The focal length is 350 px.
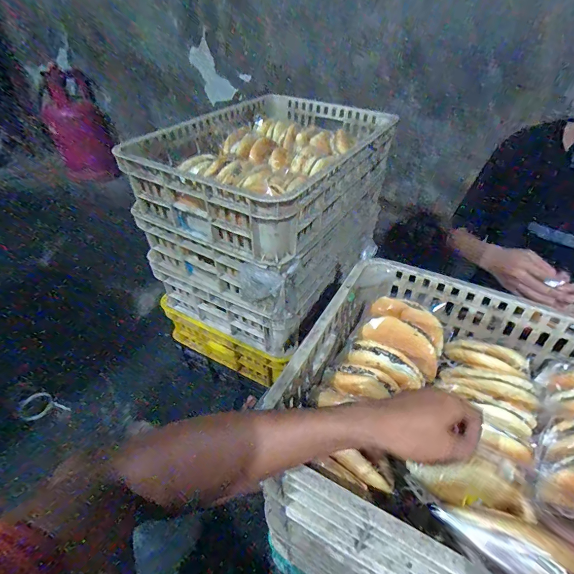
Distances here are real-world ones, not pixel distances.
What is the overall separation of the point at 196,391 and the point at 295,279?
55.0cm

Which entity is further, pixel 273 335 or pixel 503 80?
pixel 503 80

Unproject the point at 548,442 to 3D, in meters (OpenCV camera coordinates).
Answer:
(0.369, 0.219, 0.487)

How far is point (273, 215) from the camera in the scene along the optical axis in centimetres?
57.3

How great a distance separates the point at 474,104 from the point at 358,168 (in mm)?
863

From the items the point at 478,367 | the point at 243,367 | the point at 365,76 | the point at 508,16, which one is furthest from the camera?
the point at 365,76

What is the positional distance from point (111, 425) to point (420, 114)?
153.0 cm

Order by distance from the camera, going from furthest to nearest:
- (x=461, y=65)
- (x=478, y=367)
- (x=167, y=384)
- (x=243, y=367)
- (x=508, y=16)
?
(x=461, y=65), (x=508, y=16), (x=167, y=384), (x=243, y=367), (x=478, y=367)

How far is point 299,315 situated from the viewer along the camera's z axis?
0.744 m

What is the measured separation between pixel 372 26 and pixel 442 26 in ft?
0.804

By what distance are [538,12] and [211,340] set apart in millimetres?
1400

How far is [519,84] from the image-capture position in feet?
3.922

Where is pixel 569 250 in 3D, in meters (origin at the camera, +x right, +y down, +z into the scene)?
(0.613, -0.080, 0.750)

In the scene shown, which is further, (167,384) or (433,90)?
(433,90)

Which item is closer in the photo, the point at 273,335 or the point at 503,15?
the point at 273,335

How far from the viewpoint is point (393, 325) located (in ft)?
1.923

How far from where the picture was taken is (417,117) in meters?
1.391

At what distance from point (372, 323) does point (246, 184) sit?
1.247 ft

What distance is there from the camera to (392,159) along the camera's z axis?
1.494 metres

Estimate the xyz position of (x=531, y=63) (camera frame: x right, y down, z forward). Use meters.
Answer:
(0.813, -0.743, 1.148)

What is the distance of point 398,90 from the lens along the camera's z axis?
1.377m

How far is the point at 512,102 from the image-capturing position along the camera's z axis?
4.008 ft

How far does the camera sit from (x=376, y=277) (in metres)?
0.641
